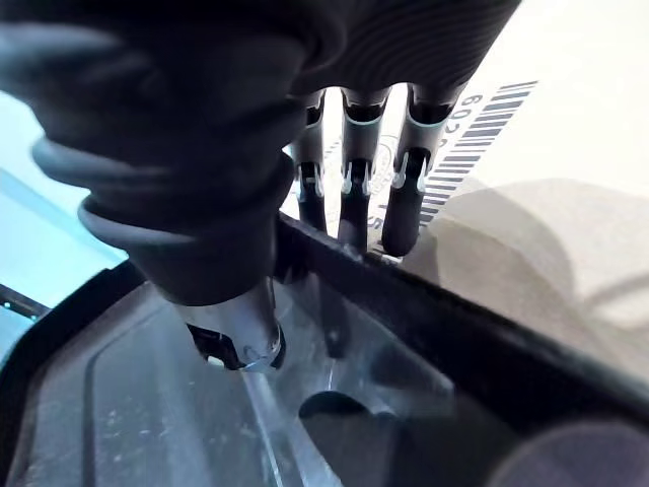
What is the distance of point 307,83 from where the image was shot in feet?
0.21

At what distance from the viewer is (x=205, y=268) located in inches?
2.58

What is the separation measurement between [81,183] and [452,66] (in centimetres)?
7.9

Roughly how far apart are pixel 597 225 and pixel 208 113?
0.12m

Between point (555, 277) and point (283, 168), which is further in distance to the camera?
point (555, 277)

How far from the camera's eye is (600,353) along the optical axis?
0.278ft

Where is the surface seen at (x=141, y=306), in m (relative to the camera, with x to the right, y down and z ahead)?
(-0.090, 0.027, 0.156)

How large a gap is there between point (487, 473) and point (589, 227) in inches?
3.26

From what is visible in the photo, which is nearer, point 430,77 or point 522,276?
point 430,77

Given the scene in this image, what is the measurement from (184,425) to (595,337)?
12.6 cm

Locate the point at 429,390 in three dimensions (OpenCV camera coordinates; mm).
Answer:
(35, 43, 96)

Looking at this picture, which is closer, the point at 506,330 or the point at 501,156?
the point at 506,330

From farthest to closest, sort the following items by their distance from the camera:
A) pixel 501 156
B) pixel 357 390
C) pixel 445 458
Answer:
1. pixel 501 156
2. pixel 357 390
3. pixel 445 458

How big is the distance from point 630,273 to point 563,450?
0.179ft

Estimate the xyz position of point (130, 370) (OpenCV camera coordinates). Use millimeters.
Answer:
(-78, 49, 128)

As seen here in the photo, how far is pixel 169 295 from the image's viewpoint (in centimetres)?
7.2

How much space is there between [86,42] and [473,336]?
95 mm

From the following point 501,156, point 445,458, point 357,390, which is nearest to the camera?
point 445,458

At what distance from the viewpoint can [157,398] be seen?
0.11 m

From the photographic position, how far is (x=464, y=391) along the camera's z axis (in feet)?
0.30

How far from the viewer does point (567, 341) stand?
91mm

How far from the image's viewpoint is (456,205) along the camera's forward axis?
0.14 metres

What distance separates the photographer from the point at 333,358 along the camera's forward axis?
115 mm
